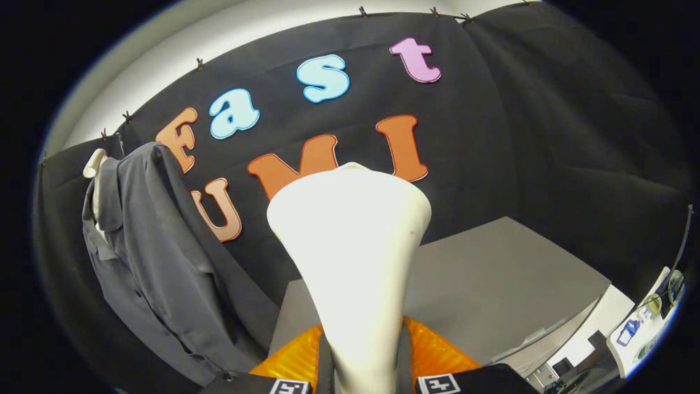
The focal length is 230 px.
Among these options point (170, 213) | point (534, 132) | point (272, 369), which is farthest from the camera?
point (534, 132)

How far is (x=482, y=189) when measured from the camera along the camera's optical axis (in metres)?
1.001

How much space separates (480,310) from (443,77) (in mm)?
1066

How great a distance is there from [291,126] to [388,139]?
1.347 ft

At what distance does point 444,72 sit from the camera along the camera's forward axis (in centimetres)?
86.3

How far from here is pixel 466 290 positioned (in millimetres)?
324

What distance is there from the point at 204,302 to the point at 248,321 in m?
0.094

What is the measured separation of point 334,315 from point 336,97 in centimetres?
96.7

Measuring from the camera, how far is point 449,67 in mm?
854

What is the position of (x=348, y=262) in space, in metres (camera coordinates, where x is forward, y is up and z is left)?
(0.106, -0.036, 0.001)

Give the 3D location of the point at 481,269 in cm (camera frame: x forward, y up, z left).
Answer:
(36.5, -15.1, -25.1)

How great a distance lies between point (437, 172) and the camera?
1.002 metres

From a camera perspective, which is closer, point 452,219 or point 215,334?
point 215,334

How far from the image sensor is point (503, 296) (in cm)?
27.4

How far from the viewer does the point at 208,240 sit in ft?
0.964

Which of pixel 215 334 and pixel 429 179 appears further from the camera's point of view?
pixel 429 179

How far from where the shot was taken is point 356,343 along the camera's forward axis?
91mm
